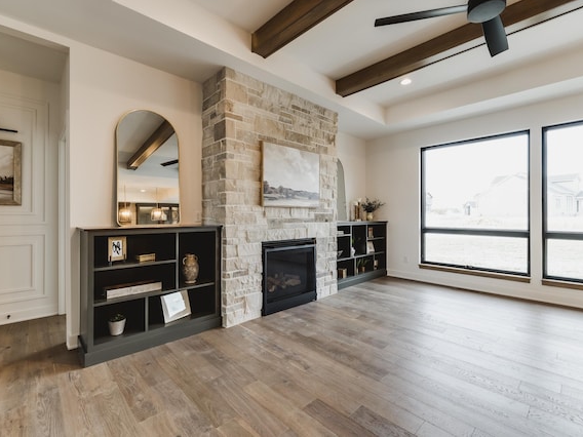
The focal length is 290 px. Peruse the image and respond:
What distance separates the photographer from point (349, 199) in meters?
5.70

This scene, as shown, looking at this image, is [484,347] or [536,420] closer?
[536,420]

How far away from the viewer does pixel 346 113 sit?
452cm

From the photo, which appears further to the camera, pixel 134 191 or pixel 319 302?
pixel 319 302

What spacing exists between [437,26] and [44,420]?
4525 mm

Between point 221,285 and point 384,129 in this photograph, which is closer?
point 221,285

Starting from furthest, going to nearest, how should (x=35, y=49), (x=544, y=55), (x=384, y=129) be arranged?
1. (x=384, y=129)
2. (x=544, y=55)
3. (x=35, y=49)

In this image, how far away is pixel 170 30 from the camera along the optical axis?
2.47 m

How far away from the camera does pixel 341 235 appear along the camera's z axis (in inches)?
191

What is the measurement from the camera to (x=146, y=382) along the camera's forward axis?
6.99ft

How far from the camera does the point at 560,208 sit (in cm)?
412

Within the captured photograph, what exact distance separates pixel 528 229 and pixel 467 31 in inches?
119

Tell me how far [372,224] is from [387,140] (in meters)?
1.73

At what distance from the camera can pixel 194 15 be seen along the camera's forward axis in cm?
259

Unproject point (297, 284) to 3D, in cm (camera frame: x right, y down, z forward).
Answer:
(7, 91, 397)

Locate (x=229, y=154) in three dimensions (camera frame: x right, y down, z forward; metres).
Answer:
(-0.68, -0.70, 3.14)

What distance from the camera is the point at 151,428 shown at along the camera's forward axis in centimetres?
167

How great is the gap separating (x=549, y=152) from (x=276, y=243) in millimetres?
4093

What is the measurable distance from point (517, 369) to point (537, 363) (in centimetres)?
25

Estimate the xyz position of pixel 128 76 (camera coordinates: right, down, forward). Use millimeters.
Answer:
(-1680, -1465, 2921)

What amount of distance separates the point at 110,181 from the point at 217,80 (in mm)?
1576

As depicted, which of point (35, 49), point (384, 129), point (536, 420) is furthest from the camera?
point (384, 129)

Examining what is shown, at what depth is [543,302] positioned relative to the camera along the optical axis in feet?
13.6
